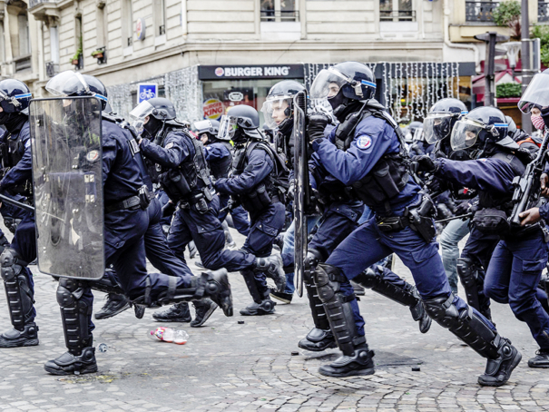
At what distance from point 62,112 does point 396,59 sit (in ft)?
61.4

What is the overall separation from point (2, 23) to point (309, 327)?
110ft

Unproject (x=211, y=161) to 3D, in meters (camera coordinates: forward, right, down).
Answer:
(9.55, -0.68, -0.49)

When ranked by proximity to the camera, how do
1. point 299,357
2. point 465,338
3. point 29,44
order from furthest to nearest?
1. point 29,44
2. point 299,357
3. point 465,338

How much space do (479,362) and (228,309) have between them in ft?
5.43

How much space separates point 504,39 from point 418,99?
884cm

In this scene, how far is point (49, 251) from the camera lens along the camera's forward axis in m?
5.20

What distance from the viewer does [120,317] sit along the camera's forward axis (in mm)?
7273

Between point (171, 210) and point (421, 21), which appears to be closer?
point (171, 210)

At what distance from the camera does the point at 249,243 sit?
7830 millimetres

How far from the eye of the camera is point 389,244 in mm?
4987

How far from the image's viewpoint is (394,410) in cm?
448

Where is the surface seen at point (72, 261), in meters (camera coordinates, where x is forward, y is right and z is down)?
(5.08, -1.17, 0.32)

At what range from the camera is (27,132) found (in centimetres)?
600

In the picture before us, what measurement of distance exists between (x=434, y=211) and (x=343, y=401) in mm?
1180

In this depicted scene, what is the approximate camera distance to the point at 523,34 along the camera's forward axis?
46.9 feet

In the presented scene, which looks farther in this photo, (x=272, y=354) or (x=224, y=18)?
(x=224, y=18)

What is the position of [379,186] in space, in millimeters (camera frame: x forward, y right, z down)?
(4866, 587, -109)

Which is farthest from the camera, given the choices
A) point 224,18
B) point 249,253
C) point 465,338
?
point 224,18

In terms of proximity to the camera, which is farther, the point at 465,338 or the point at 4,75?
the point at 4,75

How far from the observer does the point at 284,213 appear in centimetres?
796

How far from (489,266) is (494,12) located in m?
18.7

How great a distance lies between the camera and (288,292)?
7.86m
